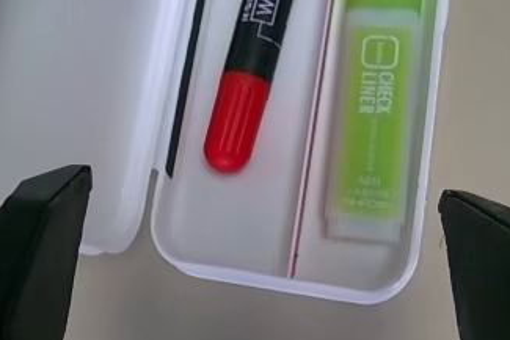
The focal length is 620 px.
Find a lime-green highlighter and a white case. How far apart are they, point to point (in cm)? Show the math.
Lime-green highlighter: at (383, 22), depth ~ 20.8 cm
White case: at (47, 77), depth ~ 17.3 cm
Offset across the image ~ 10.5 cm
Depth offset = 20.8 - 17.3 = 3.5 cm
Total distance = sqrt(offset across the image**2 + depth offset**2) = sqrt(10.5**2 + 3.5**2) = 11.1 cm
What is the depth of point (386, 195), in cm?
19.8
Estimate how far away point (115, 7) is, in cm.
19.8
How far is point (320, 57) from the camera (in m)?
0.216
